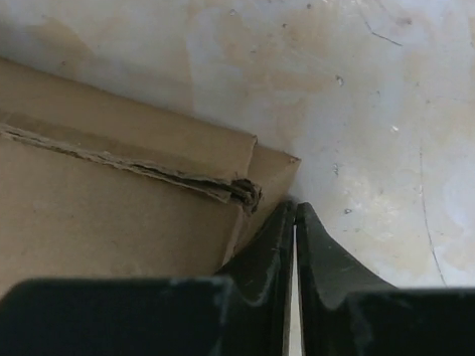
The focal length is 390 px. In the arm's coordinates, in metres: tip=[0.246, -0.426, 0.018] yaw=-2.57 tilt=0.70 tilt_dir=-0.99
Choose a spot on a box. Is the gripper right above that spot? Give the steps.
Box: at (95, 184)
Going straight down, the gripper lands at: (298, 210)
Error right in the picture: about -0.062 m
Error up in the picture: about 0.017 m
Picture right, in the arm's axes = (cos(yaw), sin(yaw)) = (cos(-2.57), sin(-2.57)) = (-0.841, -0.541)
Picture up, in the arm's axes = (-sin(yaw), cos(yaw)) = (0.541, -0.841)
Move = error right * picture right + error up * picture up = -0.062 * (-0.841, -0.541) + 0.017 * (0.541, -0.841) = (0.061, 0.019) m
Goal = tip + move = (0.246, -0.426) + (0.061, 0.019) = (0.307, -0.407) m
Length of the move = sqrt(0.061^2 + 0.019^2) = 0.064 m
Lined up (within 0.02 m)? 0.064 >= 0.02, so no
